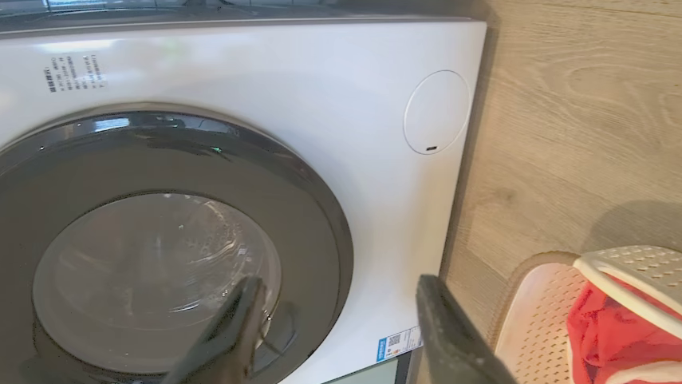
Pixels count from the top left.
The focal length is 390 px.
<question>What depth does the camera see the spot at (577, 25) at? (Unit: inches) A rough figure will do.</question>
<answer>about 18 in</answer>
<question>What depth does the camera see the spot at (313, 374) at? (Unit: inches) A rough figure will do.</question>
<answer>about 28 in</answer>
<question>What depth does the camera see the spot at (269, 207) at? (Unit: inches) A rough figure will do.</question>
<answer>about 19 in</answer>
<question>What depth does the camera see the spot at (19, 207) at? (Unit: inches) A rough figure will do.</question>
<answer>about 15 in</answer>
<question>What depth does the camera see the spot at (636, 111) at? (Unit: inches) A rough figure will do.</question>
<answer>about 16 in</answer>
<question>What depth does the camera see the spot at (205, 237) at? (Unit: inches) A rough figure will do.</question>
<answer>about 20 in</answer>
